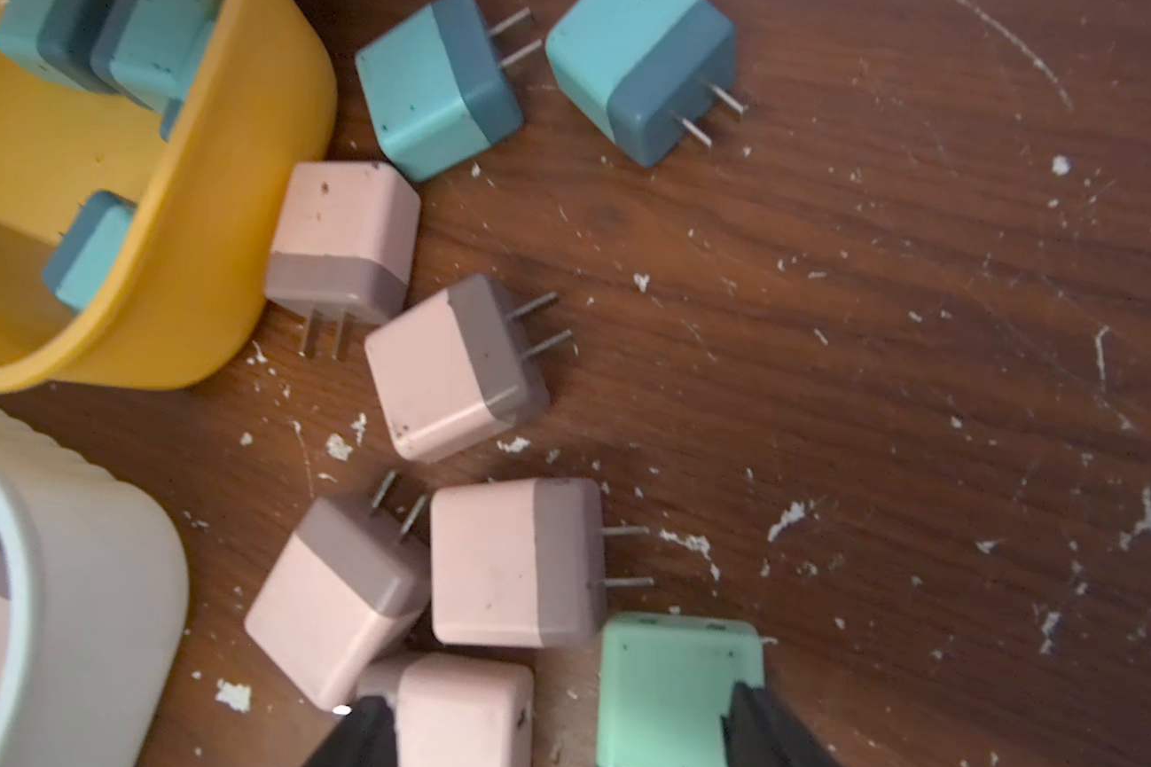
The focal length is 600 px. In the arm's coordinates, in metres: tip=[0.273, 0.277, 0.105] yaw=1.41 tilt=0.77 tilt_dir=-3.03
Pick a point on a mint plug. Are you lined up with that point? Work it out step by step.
Mint plug: at (669, 712)
Going straight down, the gripper lands at: (607, 665)
Error right in the picture: about 0.016 m
Error up in the picture: about -0.010 m
Picture right, in the arm's axes = (cos(yaw), sin(yaw)) = (cos(1.41), sin(1.41)) = (0.160, 0.987)
Picture up, in the arm's axes = (-sin(yaw), cos(yaw)) = (-0.987, 0.160)
Move = error right * picture right + error up * picture up = 0.016 * (0.160, 0.987) + (-0.010) * (-0.987, 0.160) = (0.012, 0.014) m
Goal = tip + move = (0.273, 0.277) + (0.012, 0.014) = (0.285, 0.291) m
Length of the move = sqrt(0.012^2 + 0.014^2) = 0.018 m
Lined up (within 0.02 m)? 0.018 < 0.02, so yes
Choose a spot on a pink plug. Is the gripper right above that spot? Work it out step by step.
Pink plug: at (466, 747)
Going straight down, the gripper lands at: (607, 665)
Error right in the picture: about -0.038 m
Error up in the picture: about -0.021 m
Picture right, in the arm's axes = (cos(yaw), sin(yaw)) = (cos(1.41), sin(1.41)) = (0.160, 0.987)
Picture up, in the arm's axes = (-sin(yaw), cos(yaw)) = (-0.987, 0.160)
Move = error right * picture right + error up * picture up = -0.038 * (0.160, 0.987) + (-0.021) * (-0.987, 0.160) = (0.015, -0.041) m
Goal = tip + move = (0.273, 0.277) + (0.015, -0.041) = (0.288, 0.236) m
Length of the move = sqrt(0.015^2 + (-0.041)^2) = 0.044 m
Lined up (within 0.02 m)? 0.044 >= 0.02, so no
